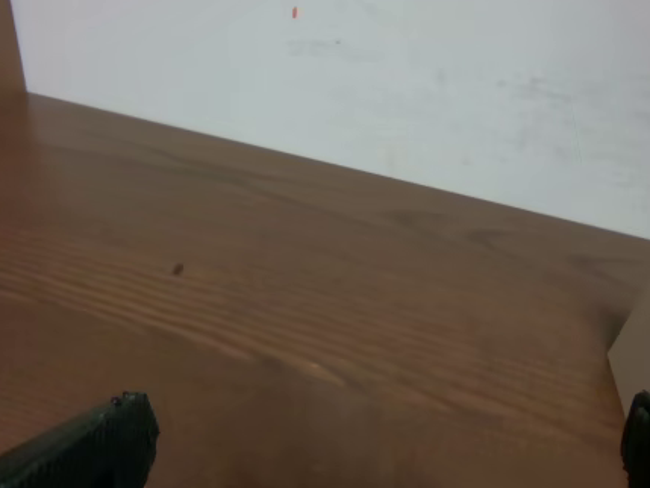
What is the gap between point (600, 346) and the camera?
386 millimetres

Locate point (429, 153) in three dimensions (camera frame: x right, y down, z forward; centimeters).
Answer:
(12.9, -11.0, 59.2)

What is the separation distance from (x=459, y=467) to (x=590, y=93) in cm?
43.3

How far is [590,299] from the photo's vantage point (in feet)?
1.458

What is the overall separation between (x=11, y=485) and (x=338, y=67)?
21.92 inches

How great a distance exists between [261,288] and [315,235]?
100 mm

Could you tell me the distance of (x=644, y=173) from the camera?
53.7 centimetres

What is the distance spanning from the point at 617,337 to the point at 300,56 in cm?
44.1

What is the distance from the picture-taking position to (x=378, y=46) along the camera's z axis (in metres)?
0.546

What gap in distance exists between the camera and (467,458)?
28.4 cm

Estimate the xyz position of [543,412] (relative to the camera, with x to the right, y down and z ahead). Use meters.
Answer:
(0.149, 0.115, 0.319)

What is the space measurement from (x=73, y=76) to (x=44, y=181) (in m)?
0.232

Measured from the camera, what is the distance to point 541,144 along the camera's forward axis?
1.809 ft

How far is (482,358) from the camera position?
1.174 ft

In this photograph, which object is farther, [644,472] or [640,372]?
[640,372]

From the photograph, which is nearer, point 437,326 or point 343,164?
point 437,326

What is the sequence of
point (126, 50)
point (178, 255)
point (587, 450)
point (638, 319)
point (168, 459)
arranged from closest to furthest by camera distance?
point (168, 459)
point (587, 450)
point (638, 319)
point (178, 255)
point (126, 50)

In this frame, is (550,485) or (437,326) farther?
(437,326)

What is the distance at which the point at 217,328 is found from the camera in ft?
1.163

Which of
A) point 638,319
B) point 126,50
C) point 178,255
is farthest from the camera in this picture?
point 126,50

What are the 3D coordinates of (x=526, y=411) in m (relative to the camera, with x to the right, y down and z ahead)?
(0.137, 0.114, 0.319)

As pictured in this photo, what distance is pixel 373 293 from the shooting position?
0.411 metres

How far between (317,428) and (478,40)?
43.1 cm
